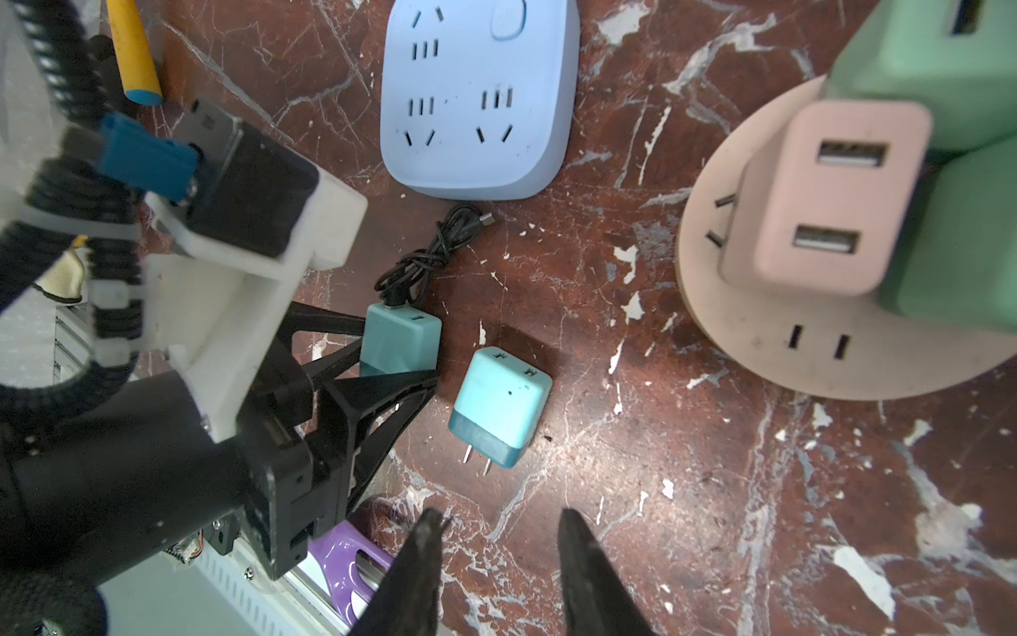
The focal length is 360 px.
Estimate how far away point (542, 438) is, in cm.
19.6
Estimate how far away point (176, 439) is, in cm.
11.9
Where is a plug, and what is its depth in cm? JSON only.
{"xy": [828, 179], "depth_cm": 8.2}
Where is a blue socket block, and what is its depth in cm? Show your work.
Location: (503, 394)
Edge pixels: (459, 391), (537, 422)
Apparent span = sqrt((537 - 459)^2 + (422 - 391)^2) = 84 px
True span ≈ 4.2 cm
Depth = focal length * true span / apparent span = 360 * 4.2 / 84 = 18.0 cm
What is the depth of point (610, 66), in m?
0.170
